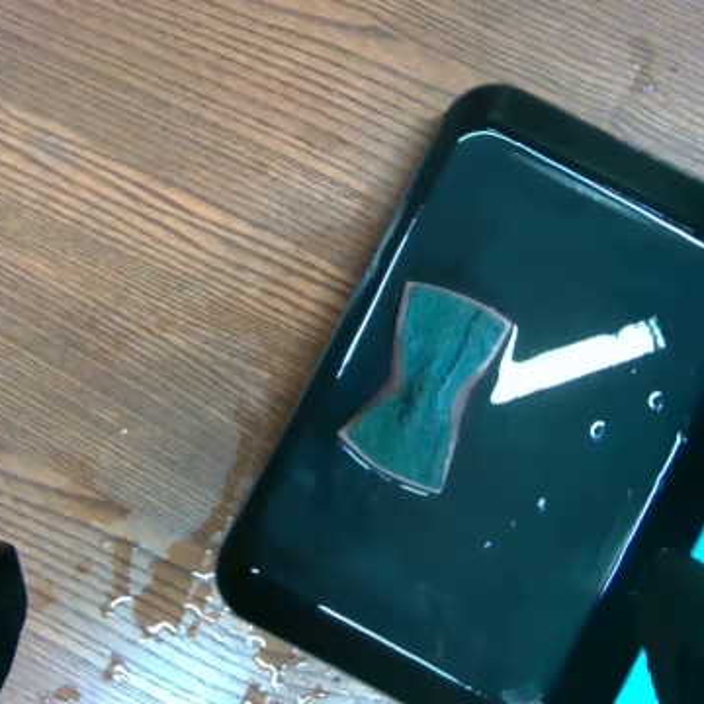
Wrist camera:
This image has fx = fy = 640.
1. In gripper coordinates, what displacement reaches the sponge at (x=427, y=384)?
0.044m to the right, then 0.071m down, then 0.190m forward.
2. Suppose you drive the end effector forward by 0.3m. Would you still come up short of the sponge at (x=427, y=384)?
No.
